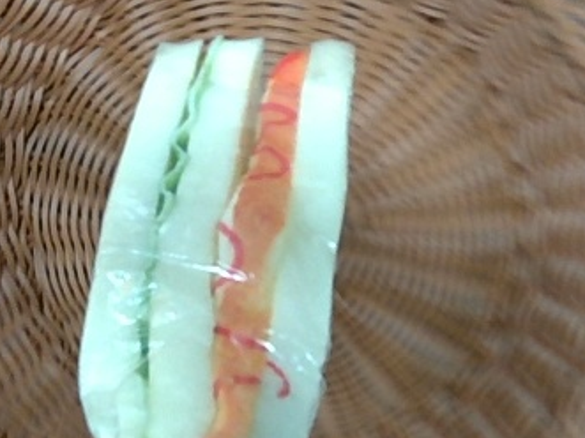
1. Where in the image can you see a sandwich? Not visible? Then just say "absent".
(x=212, y=338)
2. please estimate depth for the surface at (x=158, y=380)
The depth is 5 inches.
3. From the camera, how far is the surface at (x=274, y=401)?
5 inches, roughly.
